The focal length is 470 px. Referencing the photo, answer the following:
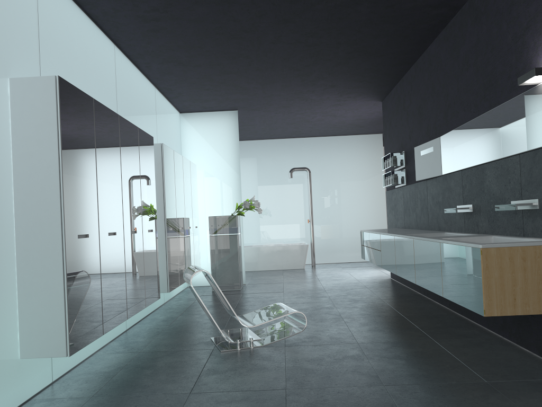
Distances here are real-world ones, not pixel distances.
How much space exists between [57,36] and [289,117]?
279 inches

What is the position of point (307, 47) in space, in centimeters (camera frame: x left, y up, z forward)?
(-52, 237, 668)

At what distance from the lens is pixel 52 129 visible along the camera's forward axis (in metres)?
3.70

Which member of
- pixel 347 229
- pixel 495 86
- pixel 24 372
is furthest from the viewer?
pixel 347 229

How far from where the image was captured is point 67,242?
12.2 feet

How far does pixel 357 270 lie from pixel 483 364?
7.81 meters

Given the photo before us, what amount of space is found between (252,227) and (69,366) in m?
9.62

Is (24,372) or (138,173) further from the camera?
(138,173)

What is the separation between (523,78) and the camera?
155 inches

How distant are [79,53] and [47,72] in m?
0.86

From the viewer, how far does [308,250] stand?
1393 cm

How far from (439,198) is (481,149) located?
158 cm

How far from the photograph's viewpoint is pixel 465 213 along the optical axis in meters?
5.76

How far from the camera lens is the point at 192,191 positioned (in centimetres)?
917

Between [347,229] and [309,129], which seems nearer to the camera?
[309,129]

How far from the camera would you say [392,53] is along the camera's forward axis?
7115 mm

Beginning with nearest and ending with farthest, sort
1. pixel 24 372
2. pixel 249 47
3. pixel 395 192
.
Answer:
pixel 24 372, pixel 249 47, pixel 395 192

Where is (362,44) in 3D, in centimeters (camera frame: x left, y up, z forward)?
(-131, 240, 668)

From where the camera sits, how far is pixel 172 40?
6206 millimetres

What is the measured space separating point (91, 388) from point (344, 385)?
2.12 metres

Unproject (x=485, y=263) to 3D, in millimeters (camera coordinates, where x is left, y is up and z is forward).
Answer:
(-1661, -387, 3640)

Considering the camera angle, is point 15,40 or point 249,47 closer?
point 15,40

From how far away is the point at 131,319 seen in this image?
6362 mm
